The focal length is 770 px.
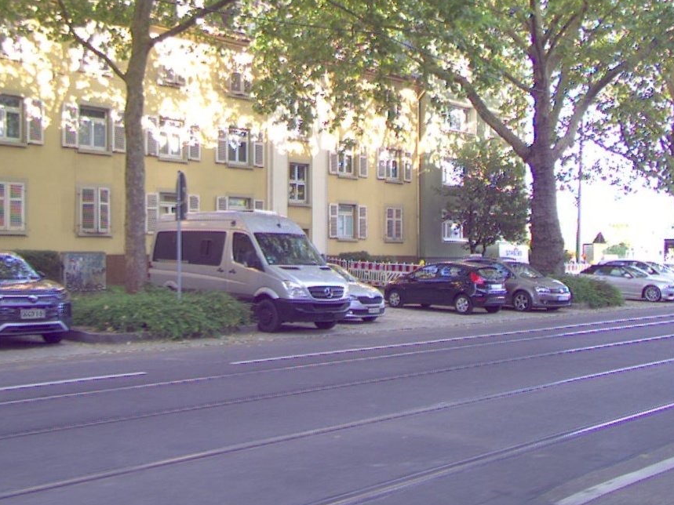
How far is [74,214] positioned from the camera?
89.6 feet

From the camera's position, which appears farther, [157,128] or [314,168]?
[314,168]

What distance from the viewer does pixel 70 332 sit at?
1401 cm

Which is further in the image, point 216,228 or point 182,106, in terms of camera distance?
point 182,106

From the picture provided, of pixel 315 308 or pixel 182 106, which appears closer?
pixel 315 308

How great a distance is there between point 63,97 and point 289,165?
12816 millimetres

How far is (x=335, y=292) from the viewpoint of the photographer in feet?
54.9

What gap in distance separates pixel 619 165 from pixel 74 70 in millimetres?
25911

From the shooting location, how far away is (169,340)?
534 inches

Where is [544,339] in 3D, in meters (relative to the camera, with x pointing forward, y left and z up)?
(13.57, -3.47, -1.42)

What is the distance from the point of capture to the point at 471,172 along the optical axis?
3944 centimetres

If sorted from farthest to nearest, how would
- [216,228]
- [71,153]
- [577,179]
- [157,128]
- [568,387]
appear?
[577,179]
[157,128]
[71,153]
[216,228]
[568,387]

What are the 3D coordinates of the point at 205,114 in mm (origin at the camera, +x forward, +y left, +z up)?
(31690, 5475, 5510)

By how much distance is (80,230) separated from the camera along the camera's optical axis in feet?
90.2

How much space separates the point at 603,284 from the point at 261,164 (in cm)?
1475

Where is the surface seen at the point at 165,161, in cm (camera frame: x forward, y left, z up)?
(3018, 683, 347)

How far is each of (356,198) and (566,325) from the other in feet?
74.4

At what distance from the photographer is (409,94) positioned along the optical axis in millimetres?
41303

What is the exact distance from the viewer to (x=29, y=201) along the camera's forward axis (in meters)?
26.1

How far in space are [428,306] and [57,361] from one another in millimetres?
13906

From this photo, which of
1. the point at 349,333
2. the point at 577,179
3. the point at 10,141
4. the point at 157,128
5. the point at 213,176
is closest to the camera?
the point at 349,333

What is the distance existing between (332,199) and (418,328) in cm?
2171

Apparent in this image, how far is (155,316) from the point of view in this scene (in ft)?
47.3
